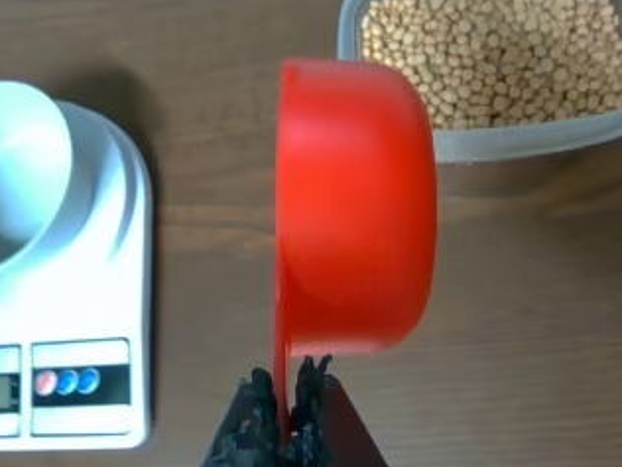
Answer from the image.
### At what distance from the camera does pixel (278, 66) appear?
43.2 centimeters

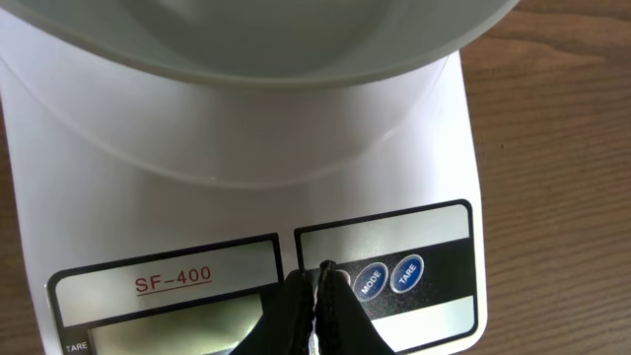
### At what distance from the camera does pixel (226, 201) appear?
10.2 centimeters

